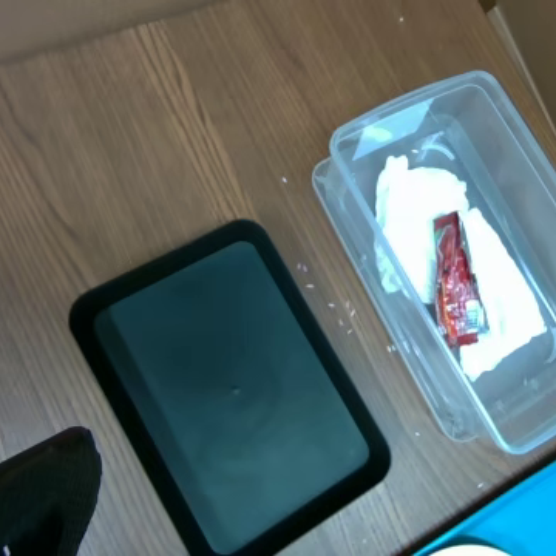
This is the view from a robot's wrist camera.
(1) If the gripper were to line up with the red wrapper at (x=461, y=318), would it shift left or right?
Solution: Pretty sure it's right.
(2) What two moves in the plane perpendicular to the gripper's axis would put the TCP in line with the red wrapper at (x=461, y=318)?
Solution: You'd move 0.118 meters to the right and 0.182 meters down.
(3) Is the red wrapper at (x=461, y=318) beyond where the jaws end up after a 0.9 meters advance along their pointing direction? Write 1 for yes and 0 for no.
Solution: 0
